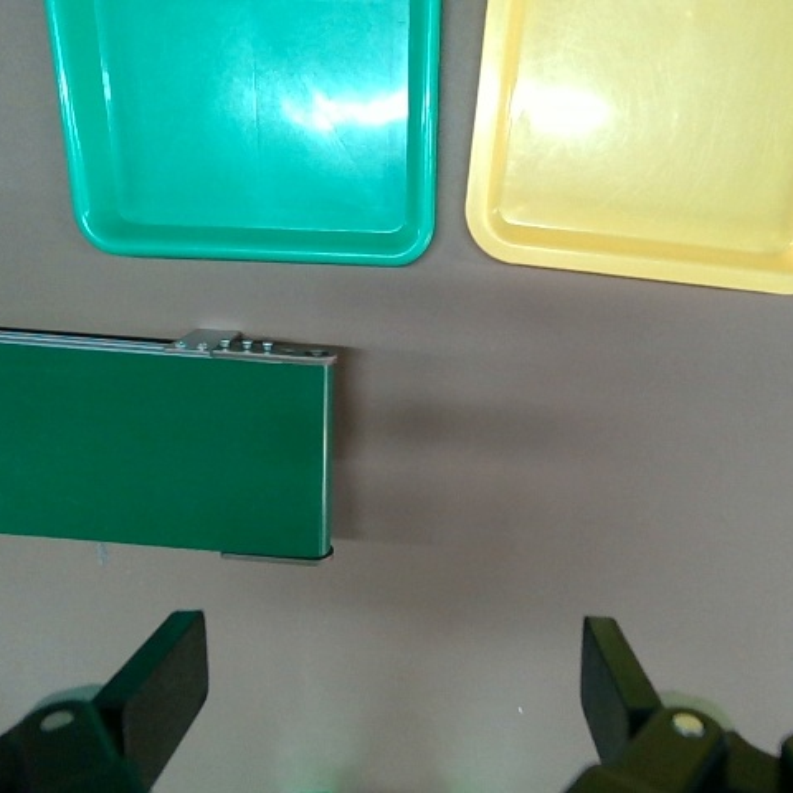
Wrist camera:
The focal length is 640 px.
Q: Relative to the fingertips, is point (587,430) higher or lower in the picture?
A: Higher.
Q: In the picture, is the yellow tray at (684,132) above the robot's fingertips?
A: Yes.
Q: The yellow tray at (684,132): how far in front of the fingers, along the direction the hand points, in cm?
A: 29.7 cm.
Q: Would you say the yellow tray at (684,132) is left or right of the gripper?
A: Right.
